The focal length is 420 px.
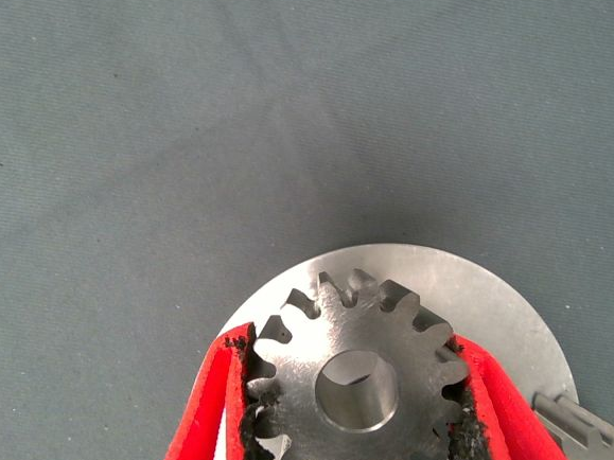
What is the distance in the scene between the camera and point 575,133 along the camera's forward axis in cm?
15.6

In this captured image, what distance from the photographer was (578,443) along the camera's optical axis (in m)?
0.130

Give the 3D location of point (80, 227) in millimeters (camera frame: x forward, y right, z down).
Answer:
(144, -79, -1)

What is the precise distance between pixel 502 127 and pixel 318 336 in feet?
0.394

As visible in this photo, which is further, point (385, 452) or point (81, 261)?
point (81, 261)

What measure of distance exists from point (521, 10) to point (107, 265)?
0.178 metres

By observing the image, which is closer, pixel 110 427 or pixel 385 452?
pixel 385 452

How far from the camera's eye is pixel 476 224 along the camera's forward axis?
15.3cm

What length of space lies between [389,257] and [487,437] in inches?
3.18

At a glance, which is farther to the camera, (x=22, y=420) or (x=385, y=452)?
(x=22, y=420)

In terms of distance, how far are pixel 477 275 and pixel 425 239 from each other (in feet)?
0.072

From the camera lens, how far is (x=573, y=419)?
0.135 metres

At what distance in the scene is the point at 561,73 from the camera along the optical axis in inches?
6.17

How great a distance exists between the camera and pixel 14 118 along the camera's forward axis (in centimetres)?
14.4

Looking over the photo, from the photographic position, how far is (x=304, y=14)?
15.1 cm

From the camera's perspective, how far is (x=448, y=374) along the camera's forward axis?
0.075 meters

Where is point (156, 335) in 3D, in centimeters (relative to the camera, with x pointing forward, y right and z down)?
(14.5, -5.3, 3.7)

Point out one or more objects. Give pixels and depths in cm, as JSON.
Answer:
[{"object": "smaller gear", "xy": [357, 392], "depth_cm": 8.7}, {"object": "round metal plate", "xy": [492, 292], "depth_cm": 14.4}]
